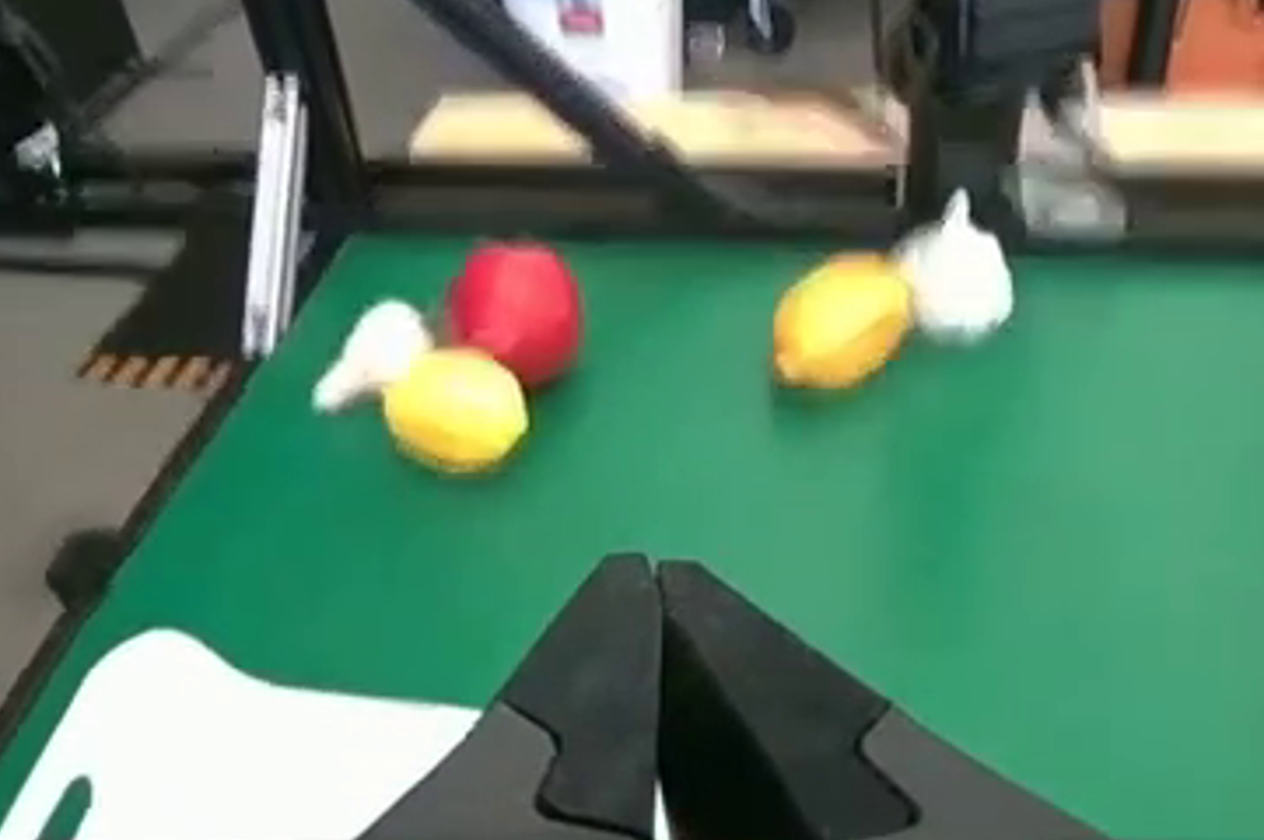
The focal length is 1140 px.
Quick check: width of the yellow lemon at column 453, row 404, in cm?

5.7 cm

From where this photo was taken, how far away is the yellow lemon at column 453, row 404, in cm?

50.8 cm

